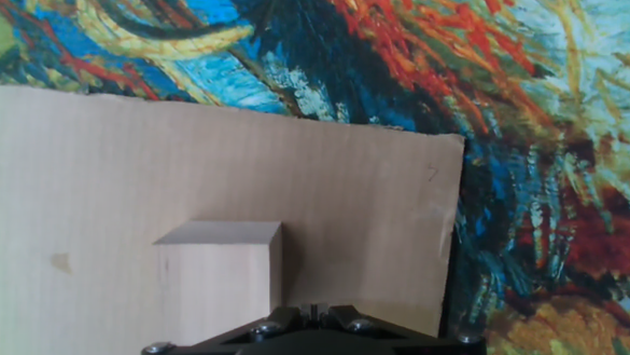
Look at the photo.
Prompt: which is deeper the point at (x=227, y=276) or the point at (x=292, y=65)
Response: point at (x=292, y=65)

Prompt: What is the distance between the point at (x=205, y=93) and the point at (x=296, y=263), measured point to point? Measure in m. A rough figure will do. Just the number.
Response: 0.12

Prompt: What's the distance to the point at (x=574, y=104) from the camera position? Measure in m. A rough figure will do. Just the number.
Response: 0.29

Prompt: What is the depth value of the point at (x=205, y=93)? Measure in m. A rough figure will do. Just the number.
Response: 0.30

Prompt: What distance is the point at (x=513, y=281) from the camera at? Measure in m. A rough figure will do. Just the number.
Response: 0.30

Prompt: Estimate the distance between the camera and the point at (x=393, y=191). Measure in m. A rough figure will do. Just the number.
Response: 0.30

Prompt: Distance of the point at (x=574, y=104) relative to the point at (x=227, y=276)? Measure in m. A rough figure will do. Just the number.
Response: 0.22

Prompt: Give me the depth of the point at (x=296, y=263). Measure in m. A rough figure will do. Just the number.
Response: 0.30

